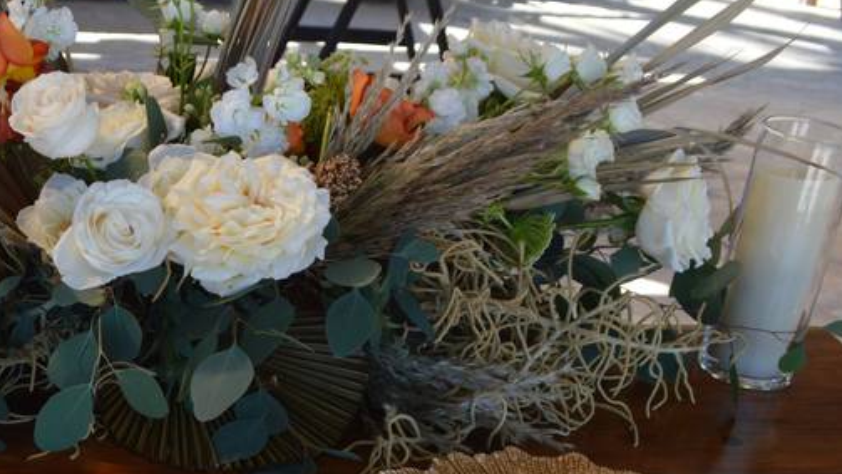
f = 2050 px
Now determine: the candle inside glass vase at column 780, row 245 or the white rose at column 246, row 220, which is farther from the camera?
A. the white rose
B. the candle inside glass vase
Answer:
B
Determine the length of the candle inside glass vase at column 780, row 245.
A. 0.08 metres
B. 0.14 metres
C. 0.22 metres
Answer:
C
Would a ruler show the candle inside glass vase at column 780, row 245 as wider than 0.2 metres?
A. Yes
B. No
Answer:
B
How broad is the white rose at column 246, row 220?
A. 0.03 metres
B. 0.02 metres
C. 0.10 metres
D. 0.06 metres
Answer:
C
